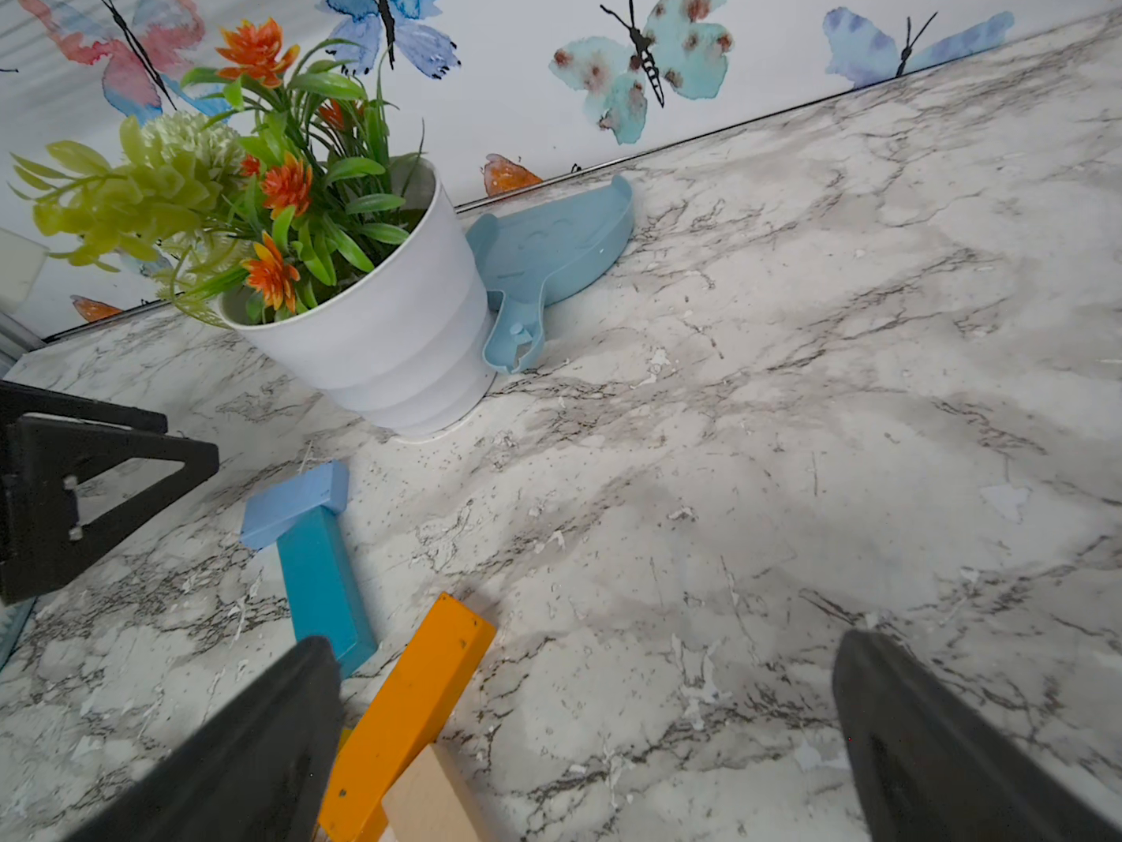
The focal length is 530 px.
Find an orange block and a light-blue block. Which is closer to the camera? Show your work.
Orange block: pixel (402, 723), depth: about 22.0 cm
Light-blue block: pixel (291, 516), depth: about 30.9 cm
Depths: 22.0 < 30.9
Closer to the camera: orange block
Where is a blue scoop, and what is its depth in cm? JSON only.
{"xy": [544, 249], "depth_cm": 41.0}
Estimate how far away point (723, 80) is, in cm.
44.7
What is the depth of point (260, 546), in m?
0.318
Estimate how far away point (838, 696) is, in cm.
9.0
